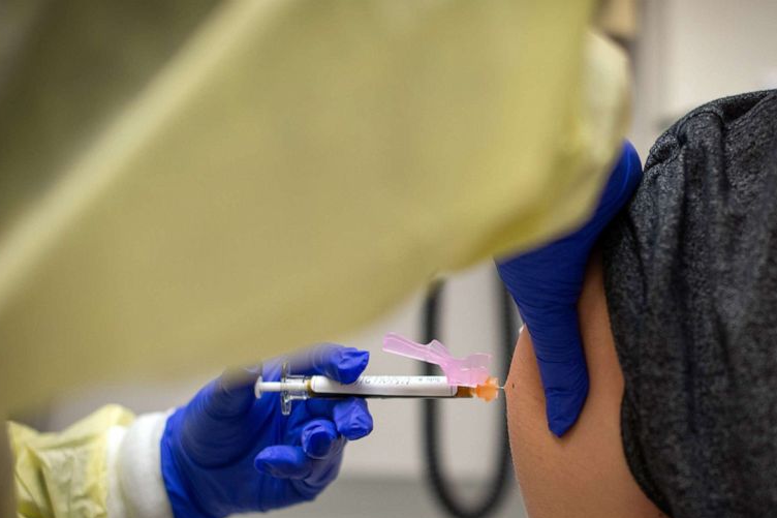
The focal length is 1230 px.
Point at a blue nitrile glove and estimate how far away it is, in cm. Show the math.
Position in the image: (559, 297)
Opposite edges: (551, 431), (627, 142)
Span in pixels = sqrt((627 - 551)**2 + (431 - 142)**2) = 299 px
Physical span ~ 12.6 cm
Depth = focal length * physical span / span in pixels = 1230 * 12.6 / 299 = 51.8 cm
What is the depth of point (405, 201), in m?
0.355
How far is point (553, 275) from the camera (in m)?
0.507
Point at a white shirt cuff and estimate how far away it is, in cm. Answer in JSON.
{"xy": [138, 488], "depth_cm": 69.9}
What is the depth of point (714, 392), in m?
0.468
